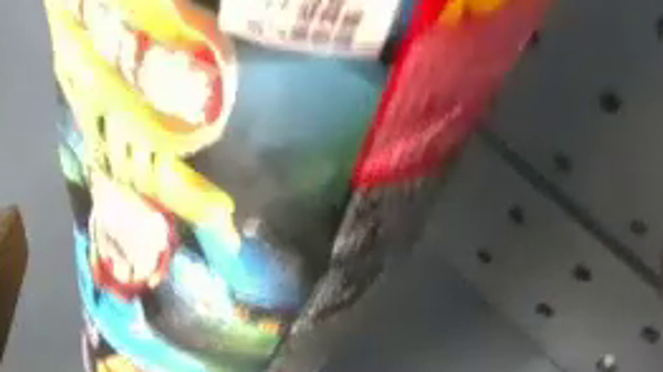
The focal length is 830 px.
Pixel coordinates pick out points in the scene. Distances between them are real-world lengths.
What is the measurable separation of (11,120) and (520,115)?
0.582ft

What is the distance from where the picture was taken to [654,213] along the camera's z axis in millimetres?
219

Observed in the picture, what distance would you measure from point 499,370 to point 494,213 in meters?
0.06

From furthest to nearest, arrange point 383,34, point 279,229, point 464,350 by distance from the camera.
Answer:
point 464,350 > point 279,229 > point 383,34

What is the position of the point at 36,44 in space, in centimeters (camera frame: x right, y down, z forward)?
(-11.3, -5.4, 31.7)

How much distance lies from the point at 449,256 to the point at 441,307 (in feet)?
0.06

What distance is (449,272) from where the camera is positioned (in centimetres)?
29.3

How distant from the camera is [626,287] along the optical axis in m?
0.24

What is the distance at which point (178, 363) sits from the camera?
0.17 metres

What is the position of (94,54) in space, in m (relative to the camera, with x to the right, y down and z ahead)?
(-0.030, -0.016, 0.105)

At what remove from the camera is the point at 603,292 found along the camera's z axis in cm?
24.6

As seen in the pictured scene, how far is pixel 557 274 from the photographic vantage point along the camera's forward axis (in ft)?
0.84

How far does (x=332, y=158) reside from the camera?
0.354 feet

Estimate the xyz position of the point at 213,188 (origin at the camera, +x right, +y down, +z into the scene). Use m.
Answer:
(-0.016, 0.001, 0.115)

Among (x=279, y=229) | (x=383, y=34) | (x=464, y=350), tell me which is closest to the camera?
(x=383, y=34)

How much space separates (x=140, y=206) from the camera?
0.414ft

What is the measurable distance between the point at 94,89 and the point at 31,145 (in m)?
0.19

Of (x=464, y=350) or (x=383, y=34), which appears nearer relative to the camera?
(x=383, y=34)

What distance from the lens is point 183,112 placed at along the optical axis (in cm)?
10.4
